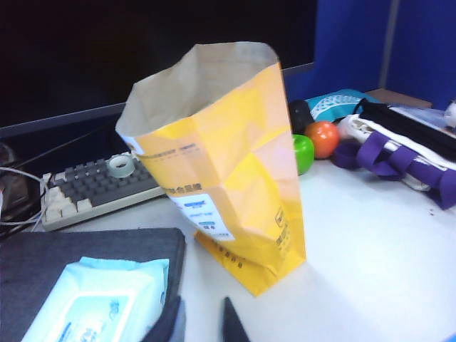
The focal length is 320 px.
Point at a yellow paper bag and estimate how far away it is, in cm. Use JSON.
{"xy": [204, 122], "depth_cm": 25.2}
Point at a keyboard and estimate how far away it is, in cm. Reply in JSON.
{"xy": [86, 192], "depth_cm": 57.2}
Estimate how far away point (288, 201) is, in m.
0.359
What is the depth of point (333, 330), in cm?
35.8
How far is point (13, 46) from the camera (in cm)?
43.5
